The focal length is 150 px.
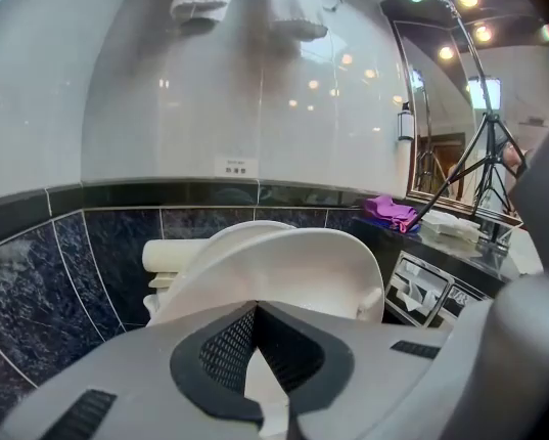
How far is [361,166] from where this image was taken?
479mm

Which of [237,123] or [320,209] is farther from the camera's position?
[320,209]

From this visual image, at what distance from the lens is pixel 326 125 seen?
39.8cm

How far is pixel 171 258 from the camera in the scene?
0.27 meters

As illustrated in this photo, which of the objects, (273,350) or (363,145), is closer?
(273,350)

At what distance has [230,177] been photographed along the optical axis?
0.34m

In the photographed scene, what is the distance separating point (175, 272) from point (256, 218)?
23.0 centimetres

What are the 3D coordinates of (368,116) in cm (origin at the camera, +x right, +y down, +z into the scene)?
(33.3, -35.5, 44.3)

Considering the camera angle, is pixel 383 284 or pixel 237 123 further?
pixel 383 284

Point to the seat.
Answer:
[298, 269]

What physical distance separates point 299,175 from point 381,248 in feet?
1.08

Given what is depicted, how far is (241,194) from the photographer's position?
36.3 centimetres

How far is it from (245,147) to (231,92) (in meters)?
0.14

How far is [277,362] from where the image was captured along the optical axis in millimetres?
79

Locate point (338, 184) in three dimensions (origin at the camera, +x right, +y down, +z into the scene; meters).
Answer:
(0.201, -0.109, 0.464)

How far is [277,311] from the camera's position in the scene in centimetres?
9.1

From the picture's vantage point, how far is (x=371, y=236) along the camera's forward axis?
1.505 ft

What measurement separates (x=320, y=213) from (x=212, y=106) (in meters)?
0.40
